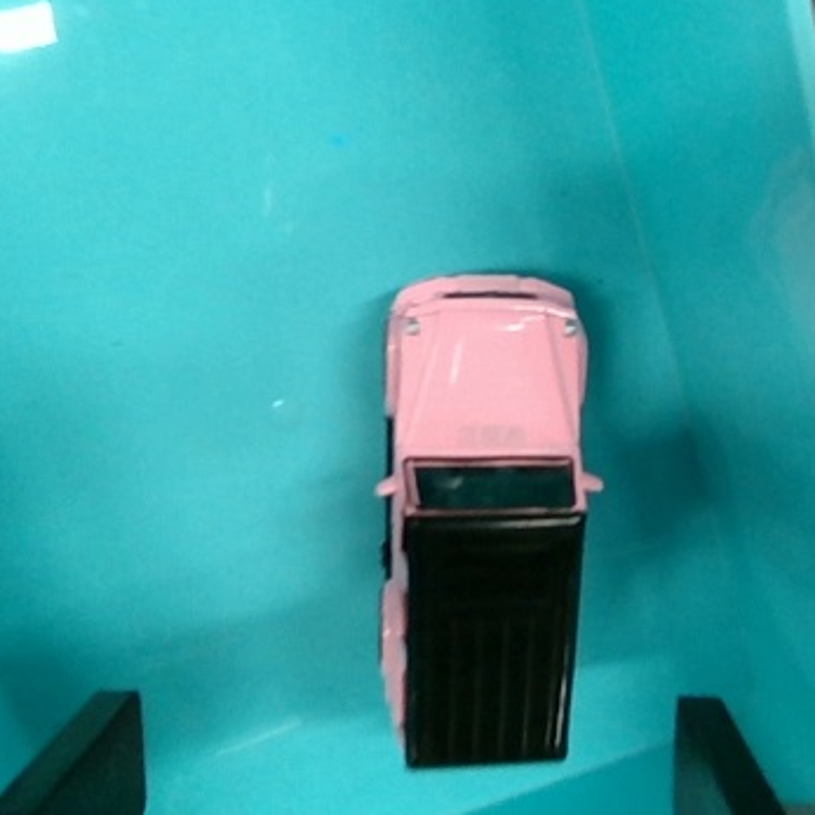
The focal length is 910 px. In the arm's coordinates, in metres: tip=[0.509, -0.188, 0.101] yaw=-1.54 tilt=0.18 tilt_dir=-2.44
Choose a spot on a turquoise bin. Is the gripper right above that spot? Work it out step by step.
Turquoise bin: pixel (109, 113)
Spot straight below the gripper: (402, 579)
Offset right in the picture: about -0.067 m
Offset up in the picture: about 0.109 m
Picture right, in the arm's axes = (cos(yaw), sin(yaw)) = (cos(-1.54), sin(-1.54)) = (0.031, -1.000)
Picture up, in the arm's axes = (-sin(yaw), cos(yaw)) = (1.000, 0.031)
Move = offset right * picture right + offset up * picture up = -0.067 * (0.031, -1.000) + 0.109 * (1.000, 0.031) = (0.107, 0.070) m
Target = tip + move = (0.509, -0.188) + (0.107, 0.070) = (0.616, -0.118) m
Distance to move = sqrt(0.107^2 + 0.070^2) = 0.128 m
Lined up (within 0.02 m)? 0.128 >= 0.02, so no
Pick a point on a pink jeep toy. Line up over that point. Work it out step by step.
Pink jeep toy: pixel (485, 487)
Spot straight below the gripper: (402, 579)
Offset right in the picture: about 0.022 m
Offset up in the picture: about 0.018 m
Picture right, in the arm's axes = (cos(yaw), sin(yaw)) = (cos(-1.54), sin(-1.54)) = (0.031, -1.000)
Picture up, in the arm's axes = (-sin(yaw), cos(yaw)) = (1.000, 0.031)
Move = offset right * picture right + offset up * picture up = 0.022 * (0.031, -1.000) + 0.018 * (1.000, 0.031) = (0.019, -0.021) m
Target = tip + move = (0.509, -0.188) + (0.019, -0.021) = (0.528, -0.209) m
Distance to move = sqrt(0.019^2 + (-0.021)^2) = 0.028 m
Lined up to begin with (within 0.02 m)? 0.028 >= 0.02, so no
